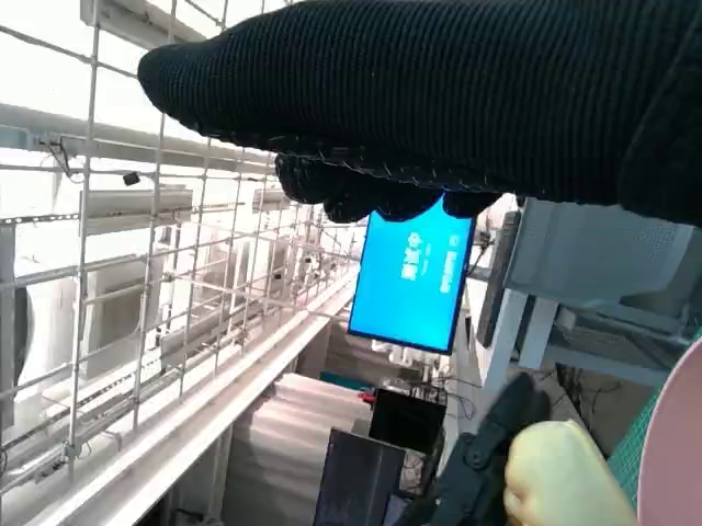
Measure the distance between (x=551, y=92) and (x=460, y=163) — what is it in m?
0.01

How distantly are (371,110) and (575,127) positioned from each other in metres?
0.03

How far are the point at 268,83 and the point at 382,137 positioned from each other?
0.064 feet

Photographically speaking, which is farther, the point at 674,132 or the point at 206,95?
the point at 206,95

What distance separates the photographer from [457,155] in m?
0.06

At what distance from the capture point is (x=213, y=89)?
7.1cm

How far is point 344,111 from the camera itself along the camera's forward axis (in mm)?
64

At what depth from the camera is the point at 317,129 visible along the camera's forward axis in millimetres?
67

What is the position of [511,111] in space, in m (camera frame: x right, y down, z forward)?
(0.021, -0.020, 0.058)

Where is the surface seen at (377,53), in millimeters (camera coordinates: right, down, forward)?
(4, -29, 60)

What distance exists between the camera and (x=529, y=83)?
5.6cm

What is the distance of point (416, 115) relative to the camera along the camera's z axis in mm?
61

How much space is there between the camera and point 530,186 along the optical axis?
0.06m

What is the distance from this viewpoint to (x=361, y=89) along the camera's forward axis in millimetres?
62

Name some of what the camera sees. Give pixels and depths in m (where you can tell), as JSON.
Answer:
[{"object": "glove", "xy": [439, 99], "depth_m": 0.060}, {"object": "roll", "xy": [559, 477]}]
